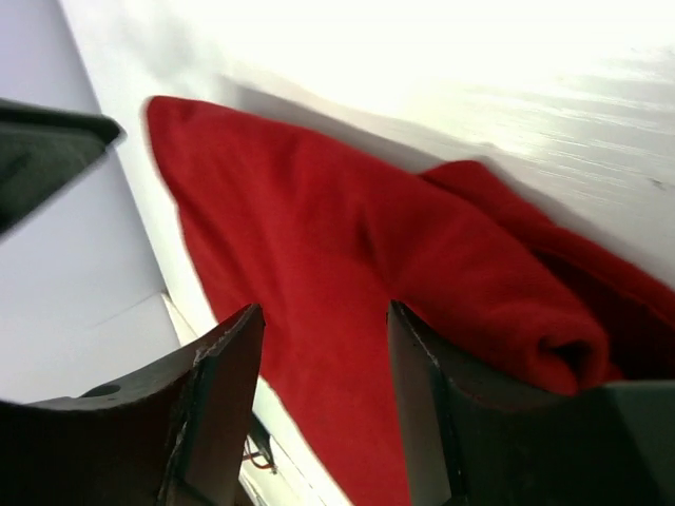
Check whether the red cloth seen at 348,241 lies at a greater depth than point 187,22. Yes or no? No.
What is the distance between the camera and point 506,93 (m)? 0.112
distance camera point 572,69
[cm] 9.7
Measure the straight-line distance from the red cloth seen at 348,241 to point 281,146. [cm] 4.9
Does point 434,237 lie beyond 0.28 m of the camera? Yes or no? No.
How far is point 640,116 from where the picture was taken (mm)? 90
